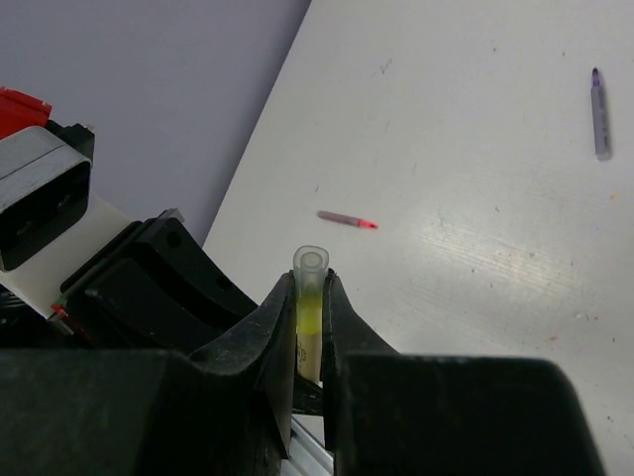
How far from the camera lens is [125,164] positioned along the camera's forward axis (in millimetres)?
637

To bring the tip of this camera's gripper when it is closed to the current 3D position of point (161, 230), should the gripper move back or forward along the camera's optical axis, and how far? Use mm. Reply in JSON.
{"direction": "forward", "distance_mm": 34}

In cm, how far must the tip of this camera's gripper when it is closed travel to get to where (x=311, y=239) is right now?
45.3

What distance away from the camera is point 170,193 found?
0.71 m

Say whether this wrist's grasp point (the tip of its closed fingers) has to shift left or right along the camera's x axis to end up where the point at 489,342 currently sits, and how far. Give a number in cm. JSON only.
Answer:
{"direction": "right", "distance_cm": 18.2}

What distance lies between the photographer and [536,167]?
430 millimetres

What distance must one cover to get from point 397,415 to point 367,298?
495 mm

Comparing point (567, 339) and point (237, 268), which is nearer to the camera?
point (567, 339)

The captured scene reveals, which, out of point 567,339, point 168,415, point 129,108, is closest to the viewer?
point 168,415

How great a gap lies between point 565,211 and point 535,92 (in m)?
0.15

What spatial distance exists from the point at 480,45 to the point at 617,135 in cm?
21.2

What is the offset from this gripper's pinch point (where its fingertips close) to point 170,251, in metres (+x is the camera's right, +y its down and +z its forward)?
(-0.067, -0.011, 0.033)

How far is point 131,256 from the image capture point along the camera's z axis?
7.06 inches

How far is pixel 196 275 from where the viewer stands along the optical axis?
0.615 feet

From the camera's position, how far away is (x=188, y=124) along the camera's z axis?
0.69 meters

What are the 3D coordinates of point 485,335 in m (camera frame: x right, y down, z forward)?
(0.174, 0.108, 0.418)

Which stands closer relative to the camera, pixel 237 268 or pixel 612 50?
pixel 612 50

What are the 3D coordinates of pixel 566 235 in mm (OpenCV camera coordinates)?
(248, 0, 396)

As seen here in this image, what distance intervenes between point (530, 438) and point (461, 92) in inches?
21.53

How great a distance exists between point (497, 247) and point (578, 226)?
0.261 feet

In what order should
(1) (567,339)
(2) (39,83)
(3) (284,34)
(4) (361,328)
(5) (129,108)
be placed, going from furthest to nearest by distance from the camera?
1. (3) (284,34)
2. (5) (129,108)
3. (2) (39,83)
4. (1) (567,339)
5. (4) (361,328)

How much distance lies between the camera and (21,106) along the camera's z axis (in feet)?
0.51

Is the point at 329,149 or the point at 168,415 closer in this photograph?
the point at 168,415

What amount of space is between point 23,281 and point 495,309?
40.9cm

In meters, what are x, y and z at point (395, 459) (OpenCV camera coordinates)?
(0.005, 0.017, 0.029)

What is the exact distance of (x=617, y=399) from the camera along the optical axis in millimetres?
341

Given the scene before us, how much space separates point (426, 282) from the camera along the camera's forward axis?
1.555ft
